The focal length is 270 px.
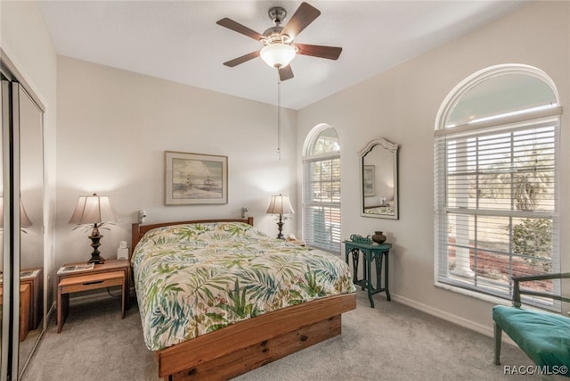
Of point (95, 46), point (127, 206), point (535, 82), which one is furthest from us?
point (127, 206)

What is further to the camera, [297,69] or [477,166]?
[297,69]

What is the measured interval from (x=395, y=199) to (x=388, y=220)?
30cm

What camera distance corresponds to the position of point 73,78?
313 centimetres

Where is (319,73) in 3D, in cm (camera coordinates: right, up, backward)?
(45, 152, -347)

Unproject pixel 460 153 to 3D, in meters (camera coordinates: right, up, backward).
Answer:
(1.82, 0.38, -2.75)

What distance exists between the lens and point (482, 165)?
2.59m

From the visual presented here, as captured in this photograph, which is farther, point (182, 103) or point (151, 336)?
point (182, 103)

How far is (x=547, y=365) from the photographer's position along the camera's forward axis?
144 centimetres

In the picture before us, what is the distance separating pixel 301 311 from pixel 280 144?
3.17 metres

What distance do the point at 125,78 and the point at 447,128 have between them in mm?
3887

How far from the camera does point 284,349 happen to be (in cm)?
216

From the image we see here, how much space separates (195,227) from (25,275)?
1695mm

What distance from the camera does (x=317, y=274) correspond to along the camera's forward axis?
2.34 meters

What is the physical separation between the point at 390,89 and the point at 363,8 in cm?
131

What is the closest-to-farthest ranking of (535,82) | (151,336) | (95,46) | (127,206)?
(151,336) < (535,82) < (95,46) < (127,206)

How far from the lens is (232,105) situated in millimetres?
4270

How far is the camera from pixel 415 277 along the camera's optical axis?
3084 millimetres

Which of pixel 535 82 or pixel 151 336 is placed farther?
pixel 535 82

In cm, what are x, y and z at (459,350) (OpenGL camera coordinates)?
(145, -133, -222)

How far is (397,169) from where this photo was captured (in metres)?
3.26

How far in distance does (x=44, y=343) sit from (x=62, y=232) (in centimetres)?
124

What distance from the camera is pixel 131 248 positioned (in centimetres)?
337
